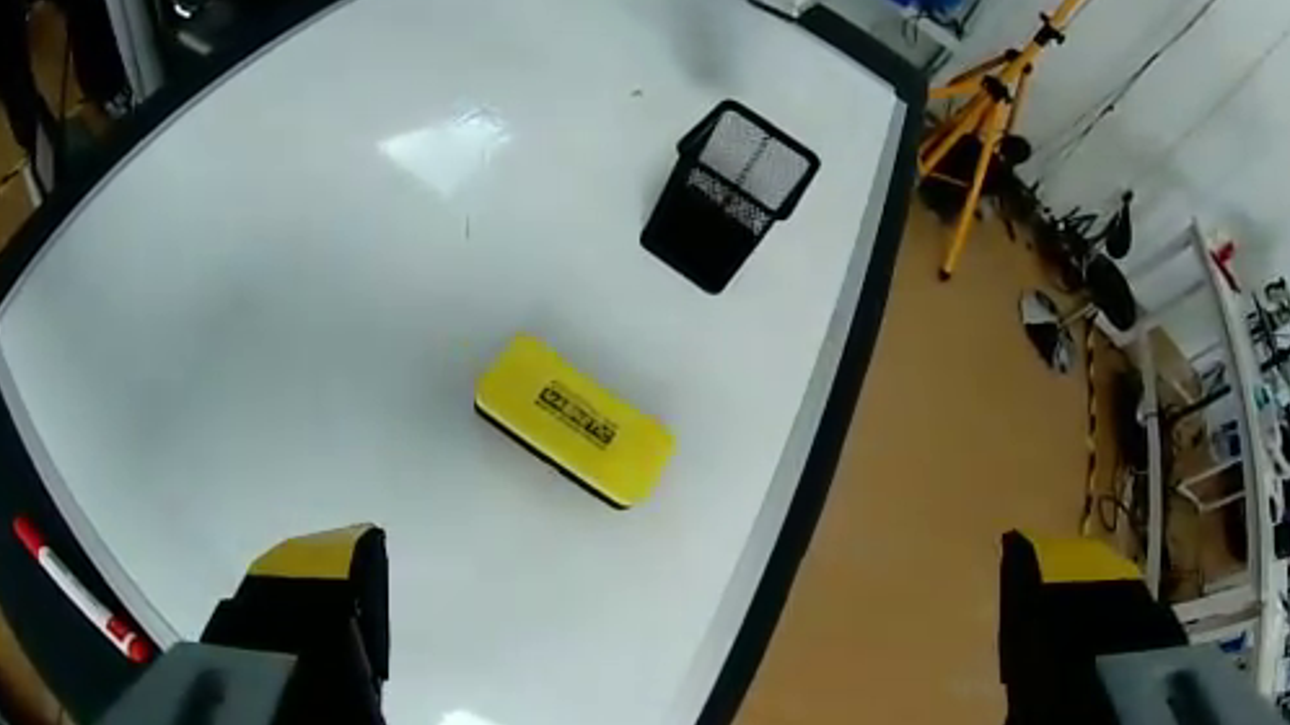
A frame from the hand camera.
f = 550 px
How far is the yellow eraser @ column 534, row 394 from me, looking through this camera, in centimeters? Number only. 28.2
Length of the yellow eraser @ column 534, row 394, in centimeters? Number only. 10.8
